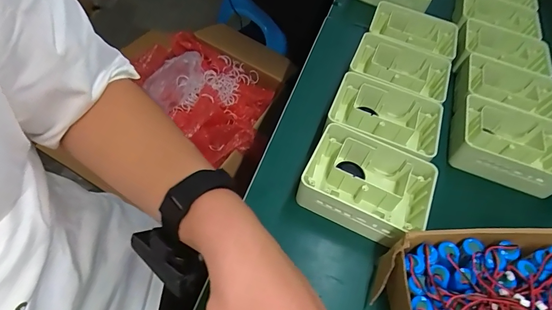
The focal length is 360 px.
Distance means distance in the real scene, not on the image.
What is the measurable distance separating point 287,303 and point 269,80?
3.031 feet

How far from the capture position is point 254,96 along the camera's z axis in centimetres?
102.8

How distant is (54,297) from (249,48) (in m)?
1.073

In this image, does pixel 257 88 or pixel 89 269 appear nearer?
pixel 89 269

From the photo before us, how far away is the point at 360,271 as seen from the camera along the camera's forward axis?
0.385m

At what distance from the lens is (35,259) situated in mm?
307

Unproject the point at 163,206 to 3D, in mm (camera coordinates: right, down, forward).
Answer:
(-94, 42, 294)

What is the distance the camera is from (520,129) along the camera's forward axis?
523mm

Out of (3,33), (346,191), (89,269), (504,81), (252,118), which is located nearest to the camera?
(3,33)

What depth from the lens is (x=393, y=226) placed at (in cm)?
37.5

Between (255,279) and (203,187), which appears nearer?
(255,279)

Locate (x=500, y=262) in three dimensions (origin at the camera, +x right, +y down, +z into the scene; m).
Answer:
(0.211, 0.102, 0.335)

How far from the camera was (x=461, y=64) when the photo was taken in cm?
59.5

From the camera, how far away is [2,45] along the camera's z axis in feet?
0.804

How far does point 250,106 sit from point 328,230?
0.626 metres

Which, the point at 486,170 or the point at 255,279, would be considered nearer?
the point at 255,279

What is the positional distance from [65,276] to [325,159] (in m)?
0.319

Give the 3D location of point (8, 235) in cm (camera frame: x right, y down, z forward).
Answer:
(-22.6, 6.8, 29.9)

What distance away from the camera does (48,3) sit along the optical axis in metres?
0.266

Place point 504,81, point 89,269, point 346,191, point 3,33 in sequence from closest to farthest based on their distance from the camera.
point 3,33
point 89,269
point 346,191
point 504,81

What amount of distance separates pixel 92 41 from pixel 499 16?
71.8cm

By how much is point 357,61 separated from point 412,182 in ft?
0.805

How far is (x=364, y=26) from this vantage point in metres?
0.634
